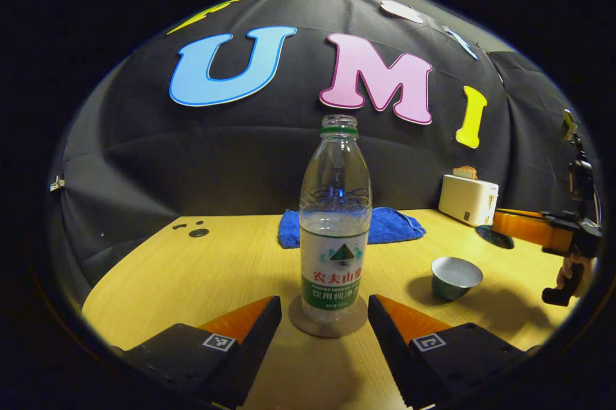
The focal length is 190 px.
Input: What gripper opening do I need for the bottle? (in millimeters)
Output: 55 mm
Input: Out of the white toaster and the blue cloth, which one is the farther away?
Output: the white toaster
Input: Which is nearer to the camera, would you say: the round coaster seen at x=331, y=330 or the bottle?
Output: the bottle
